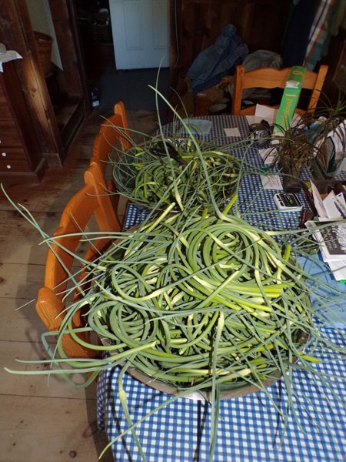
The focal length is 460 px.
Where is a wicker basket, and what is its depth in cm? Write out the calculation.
Location: (44, 50)
Opposite edges: (41, 32), (46, 75)
Size in pixels = √((46 − 41)² + (75 − 32)²) = 43 px
Real size ≈ 26.0 cm
Depth = focal length × real size ÷ size in pixels = 460 × 26.0 ÷ 43 = 278.1 cm
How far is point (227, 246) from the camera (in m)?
1.146
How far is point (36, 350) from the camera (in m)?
1.830
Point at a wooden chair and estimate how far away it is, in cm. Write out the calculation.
Location: (65, 261)
Opposite edges: (64, 350), (94, 167)
Size in pixels = √((94 − 64)² + (350 − 167)²) = 185 px
Real size ≈ 51.3 cm
Depth = focal length × real size ÷ size in pixels = 460 × 51.3 ÷ 185 = 127.6 cm
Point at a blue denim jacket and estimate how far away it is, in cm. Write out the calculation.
Location: (217, 60)
Opposite edges: (191, 88), (239, 37)
Size in pixels = √((239 − 191)² + (88 − 37)²) = 70 px
Real size ≈ 45.9 cm
Depth = focal length × real size ÷ size in pixels = 460 × 45.9 ÷ 70 = 301.6 cm
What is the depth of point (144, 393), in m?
1.115
